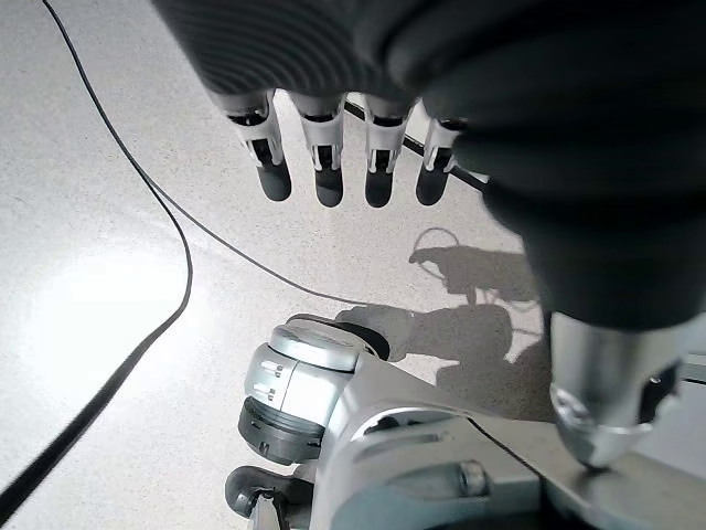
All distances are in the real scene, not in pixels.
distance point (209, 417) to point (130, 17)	64.2 cm
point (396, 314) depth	63.4 cm
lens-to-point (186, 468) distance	53.4 cm
